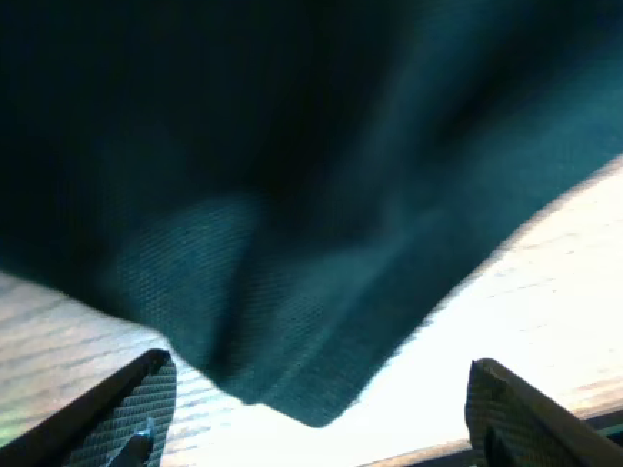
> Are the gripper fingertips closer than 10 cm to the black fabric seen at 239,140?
Yes.
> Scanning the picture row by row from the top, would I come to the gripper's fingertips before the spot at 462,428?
Yes.
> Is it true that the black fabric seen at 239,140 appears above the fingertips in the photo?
Yes.
